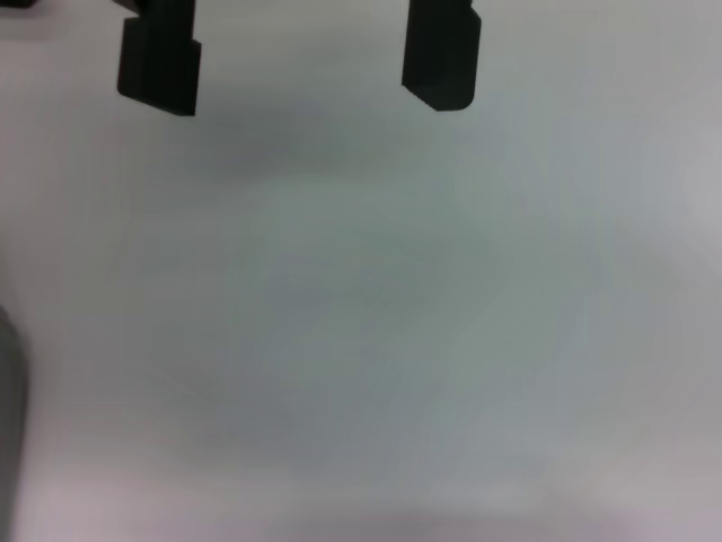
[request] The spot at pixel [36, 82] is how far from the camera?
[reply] Depth: 30.5 centimeters.
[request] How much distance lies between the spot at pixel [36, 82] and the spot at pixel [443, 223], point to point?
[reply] It's about 19.1 centimeters.
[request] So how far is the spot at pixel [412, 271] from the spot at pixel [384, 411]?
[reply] Looks like 5.2 centimeters.
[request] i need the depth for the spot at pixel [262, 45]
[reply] I'd say 30.3 centimeters.
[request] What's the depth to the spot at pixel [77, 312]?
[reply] I'd say 25.1 centimeters.
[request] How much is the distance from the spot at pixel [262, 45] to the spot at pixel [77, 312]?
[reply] Straight line: 13.9 centimeters.
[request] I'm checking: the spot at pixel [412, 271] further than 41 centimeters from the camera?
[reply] no
